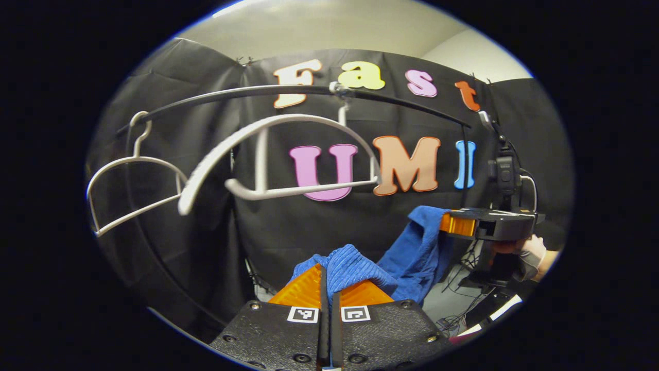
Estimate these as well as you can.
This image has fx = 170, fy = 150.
Could you tell me how far apart the spot at pixel (331, 103) and the spot at pixel (211, 276) really are? Report lengths in centimeters. Just the number.
Answer: 102.1
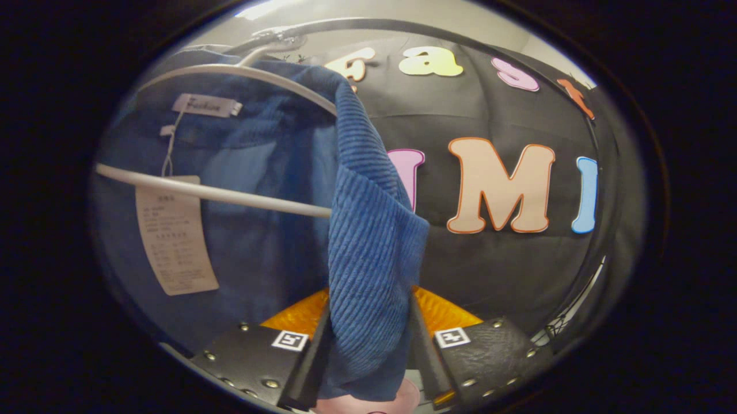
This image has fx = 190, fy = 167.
Could you tell me how far apart the jacket located at (369, 253) and the spot at pixel (441, 292) really are? Report lengths in centimeters. Just the number.
Answer: 57.3
